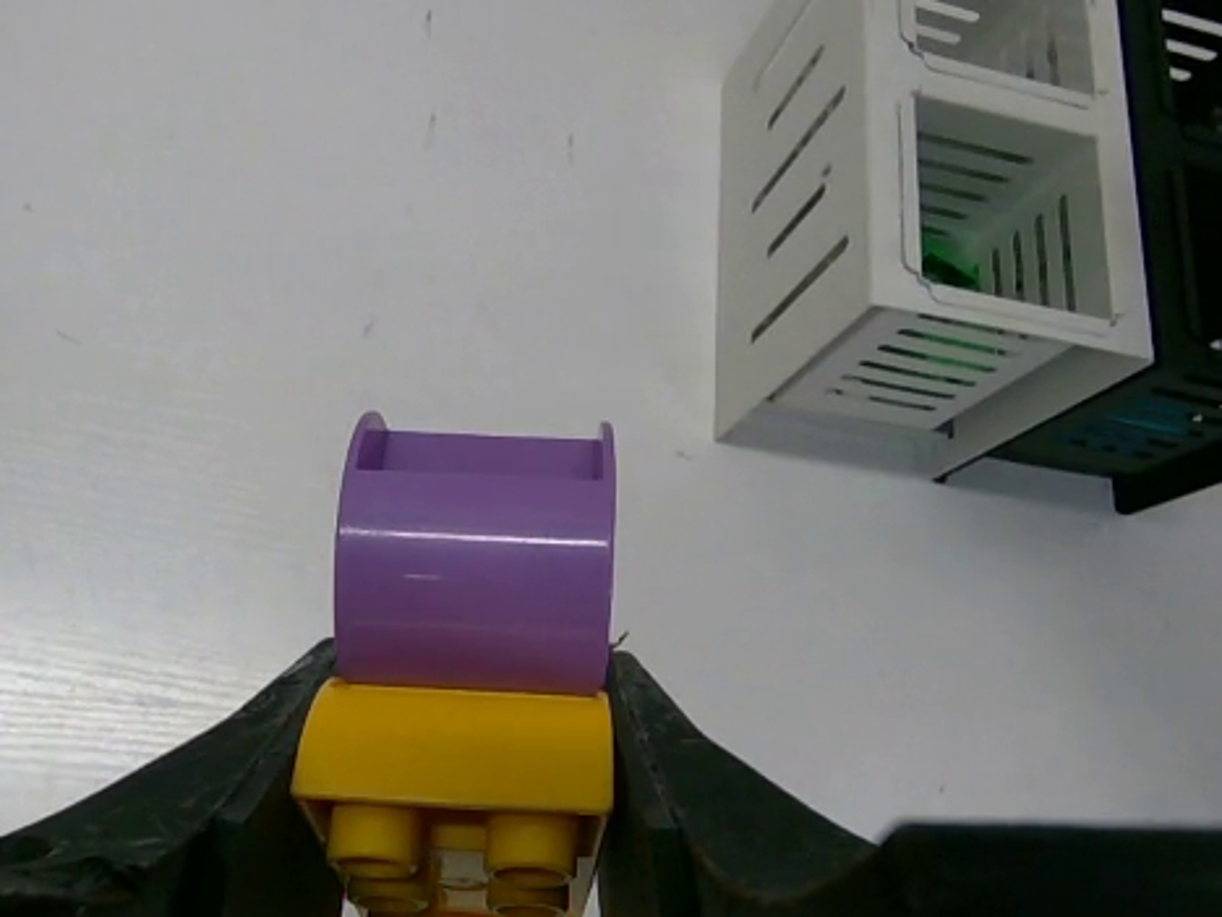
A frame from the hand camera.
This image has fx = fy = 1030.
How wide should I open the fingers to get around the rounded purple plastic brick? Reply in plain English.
From the image, the width of the rounded purple plastic brick is estimated at 0.030 m.
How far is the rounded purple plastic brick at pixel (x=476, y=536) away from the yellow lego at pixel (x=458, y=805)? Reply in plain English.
distance from the rounded purple plastic brick at pixel (x=476, y=536) to the yellow lego at pixel (x=458, y=805) is roughly 0.029 m
